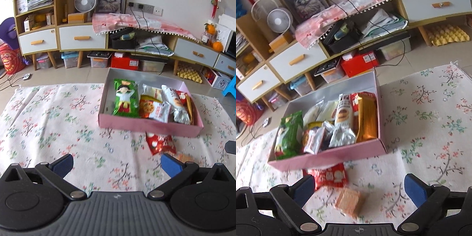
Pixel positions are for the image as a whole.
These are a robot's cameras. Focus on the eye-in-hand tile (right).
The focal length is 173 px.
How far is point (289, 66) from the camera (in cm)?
101.4
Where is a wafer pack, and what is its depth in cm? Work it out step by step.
Position in the image: (350, 201)
Endpoints: (338, 196), (362, 206)
Span in the image = √((362 − 338)² + (206 − 196)²) = 26 px
Real span ≈ 3.9 cm
Distance from the camera = focal length × real span ÷ span in the image = 173 × 3.9 ÷ 26 = 25.9 cm
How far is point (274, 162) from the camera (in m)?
0.325
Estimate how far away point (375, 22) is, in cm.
85.0
